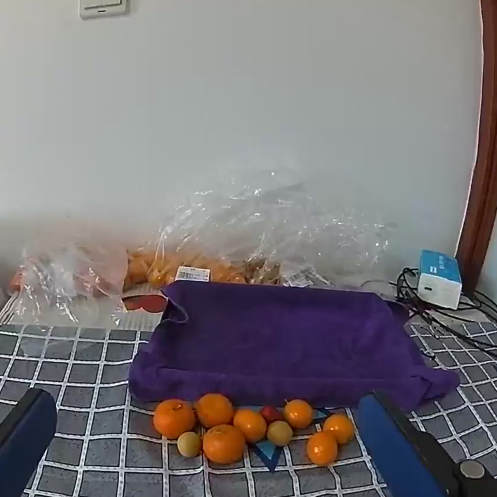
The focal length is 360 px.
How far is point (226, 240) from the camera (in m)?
0.634
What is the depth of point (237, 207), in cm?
61.8
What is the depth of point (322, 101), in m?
0.566
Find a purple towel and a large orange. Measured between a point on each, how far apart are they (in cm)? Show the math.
Purple towel: pixel (270, 346), depth: about 47.7 cm
Large orange: pixel (172, 417), depth: about 34.1 cm
Gap across the image: about 13.0 cm
Depth gap = 47.7 - 34.1 = 13.6 cm
Total distance = sqrt(gap across the image^2 + depth gap^2) = sqrt(13.0^2 + 13.6^2) = 18.8 cm
